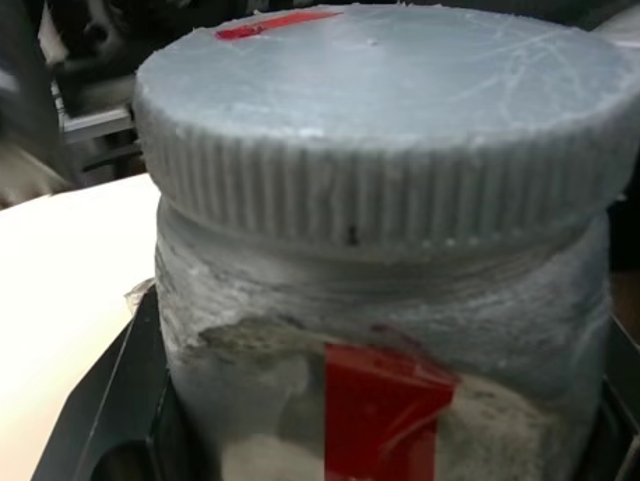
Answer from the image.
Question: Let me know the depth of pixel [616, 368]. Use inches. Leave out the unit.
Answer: 2.6

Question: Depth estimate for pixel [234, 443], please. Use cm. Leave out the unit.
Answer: 6.0

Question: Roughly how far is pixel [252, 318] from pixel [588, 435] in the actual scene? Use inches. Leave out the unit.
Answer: 1.6

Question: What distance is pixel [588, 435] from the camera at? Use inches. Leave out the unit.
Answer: 2.5

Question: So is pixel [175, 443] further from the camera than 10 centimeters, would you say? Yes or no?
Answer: no

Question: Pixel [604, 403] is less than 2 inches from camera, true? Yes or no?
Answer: no

